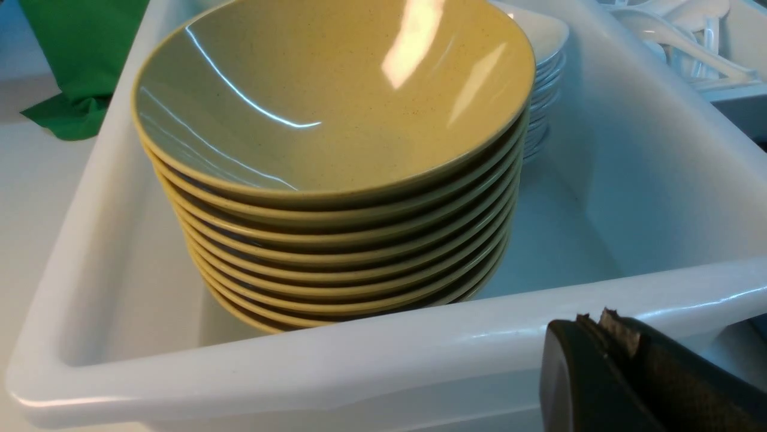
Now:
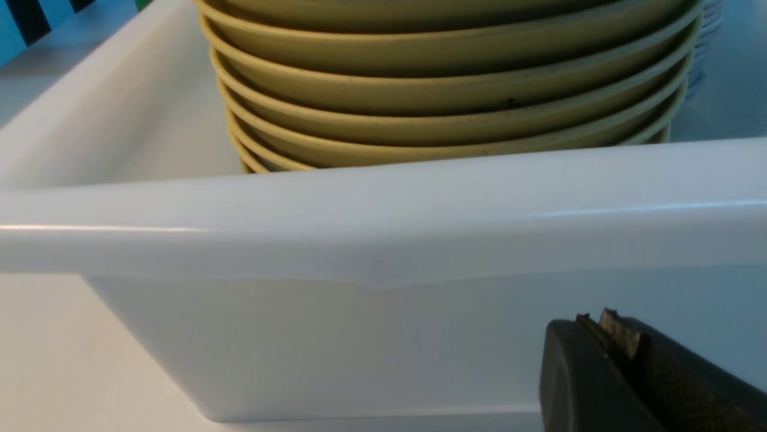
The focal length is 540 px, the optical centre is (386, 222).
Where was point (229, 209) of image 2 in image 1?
[230, 374]
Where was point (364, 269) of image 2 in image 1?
[316, 402]
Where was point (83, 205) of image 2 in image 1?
[134, 379]
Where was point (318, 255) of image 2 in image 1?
[288, 399]
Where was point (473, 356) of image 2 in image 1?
[387, 403]
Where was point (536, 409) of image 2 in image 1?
[433, 422]
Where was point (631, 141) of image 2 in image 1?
[478, 248]
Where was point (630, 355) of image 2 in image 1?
on the gripper
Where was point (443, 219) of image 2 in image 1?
[357, 370]
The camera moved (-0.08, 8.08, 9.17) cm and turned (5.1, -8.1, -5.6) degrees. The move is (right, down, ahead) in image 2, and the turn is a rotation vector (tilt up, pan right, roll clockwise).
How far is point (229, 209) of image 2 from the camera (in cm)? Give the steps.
In image 1: (230, 374)
Lens distortion: small
With the camera's turn undone = (230, 374) rotated by (-5.1, 8.1, 5.6) degrees = (291, 409)
Parallax in y = 409 − 209 = 200 px
Pixels from centre = 409 − 222 = 187 px
Depth = (focal length × move down − pixels from centre × move ahead) / parallax = (540 × 8.08 − 187 × 9.17) / 200 = (4363.2 − 1714.79) / 200 = 2648.41 / 200 = 13.2 cm
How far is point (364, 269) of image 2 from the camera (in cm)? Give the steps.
In image 1: (316, 402)
Lens distortion: small
With the camera's turn undone = (316, 402) rotated by (-5.1, 8.1, 5.6) degrees = (372, 451)
Parallax in y = 451 − 269 = 182 px
Pixels from centre = 451 − 222 = 229 px
Depth = (focal length × move down − pixels from centre × move ahead) / parallax = (540 × 8.08 − 229 × 9.17) / 182 = (4363.2 − 2099.93) / 182 = 2263.27 / 182 = 12.4 cm
